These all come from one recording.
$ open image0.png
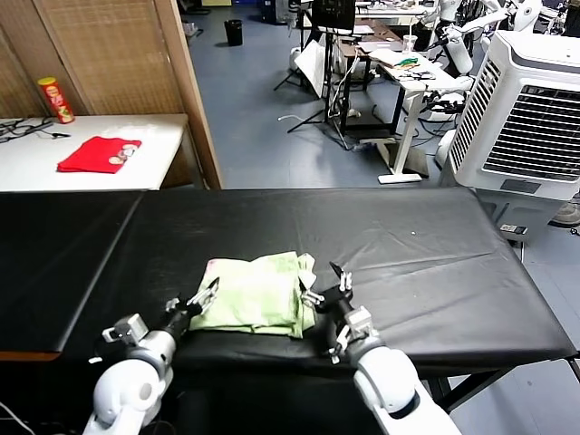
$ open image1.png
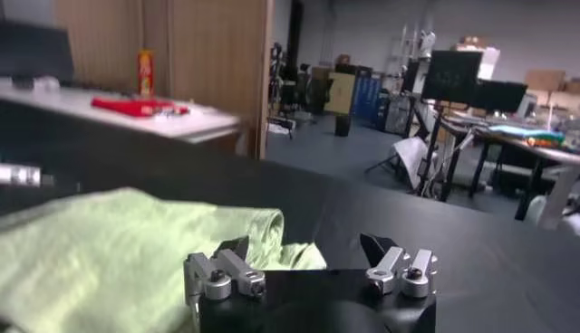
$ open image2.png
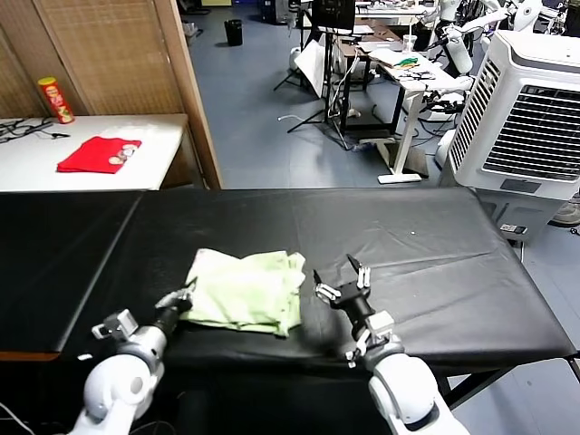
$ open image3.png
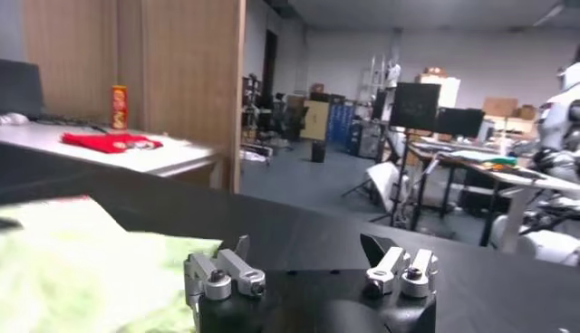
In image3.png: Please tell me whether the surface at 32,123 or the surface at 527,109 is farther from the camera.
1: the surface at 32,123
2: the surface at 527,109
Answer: 2
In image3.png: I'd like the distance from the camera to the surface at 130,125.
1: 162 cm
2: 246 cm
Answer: 1
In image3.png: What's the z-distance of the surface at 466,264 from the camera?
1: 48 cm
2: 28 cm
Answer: 1
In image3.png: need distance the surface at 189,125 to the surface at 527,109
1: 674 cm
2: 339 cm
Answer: 1
